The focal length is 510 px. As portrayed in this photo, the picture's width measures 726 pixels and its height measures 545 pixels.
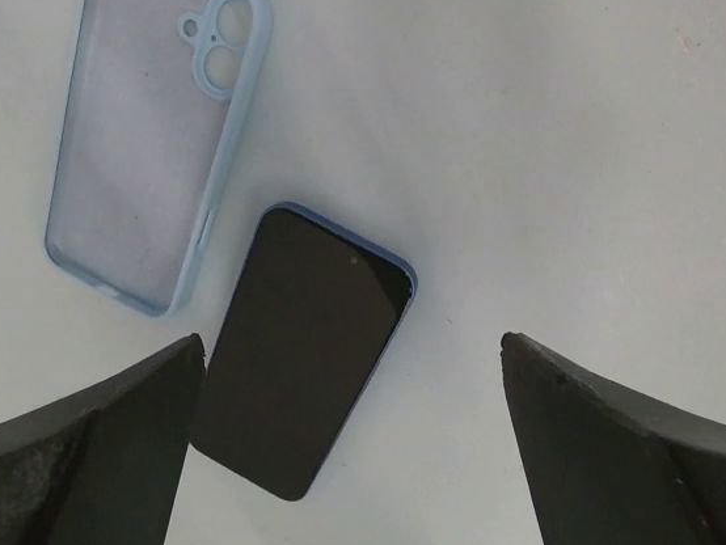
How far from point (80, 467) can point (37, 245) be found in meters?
0.224

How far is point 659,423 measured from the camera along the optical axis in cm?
7.9

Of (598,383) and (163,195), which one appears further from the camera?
(163,195)

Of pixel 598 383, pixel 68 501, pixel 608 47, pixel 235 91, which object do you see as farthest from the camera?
pixel 235 91

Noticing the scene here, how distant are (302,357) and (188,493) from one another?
12.9 cm

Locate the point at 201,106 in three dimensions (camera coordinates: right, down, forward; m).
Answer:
(-0.067, -0.068, 0.211)

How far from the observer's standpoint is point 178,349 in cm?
12.5

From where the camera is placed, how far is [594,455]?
90 millimetres

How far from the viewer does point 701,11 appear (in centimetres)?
16.1

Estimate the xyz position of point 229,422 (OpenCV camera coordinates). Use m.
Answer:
(-0.068, 0.077, 0.260)

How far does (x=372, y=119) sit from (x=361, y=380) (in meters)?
0.112

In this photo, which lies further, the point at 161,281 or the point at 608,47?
the point at 161,281

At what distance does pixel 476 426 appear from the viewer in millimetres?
229

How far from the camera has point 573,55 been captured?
174mm

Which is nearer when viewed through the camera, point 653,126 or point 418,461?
point 653,126

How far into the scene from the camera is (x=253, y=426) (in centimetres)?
25.6

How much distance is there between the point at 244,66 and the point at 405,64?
0.063 m

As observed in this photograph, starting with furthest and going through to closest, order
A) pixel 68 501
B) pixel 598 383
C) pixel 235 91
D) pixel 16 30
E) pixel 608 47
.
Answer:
pixel 16 30 > pixel 235 91 > pixel 608 47 > pixel 598 383 > pixel 68 501

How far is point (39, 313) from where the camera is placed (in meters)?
0.277

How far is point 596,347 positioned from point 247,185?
0.159 m

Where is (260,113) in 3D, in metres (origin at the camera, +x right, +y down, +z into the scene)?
(-0.042, -0.065, 0.209)

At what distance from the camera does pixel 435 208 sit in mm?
203

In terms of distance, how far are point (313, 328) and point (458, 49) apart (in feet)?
0.414
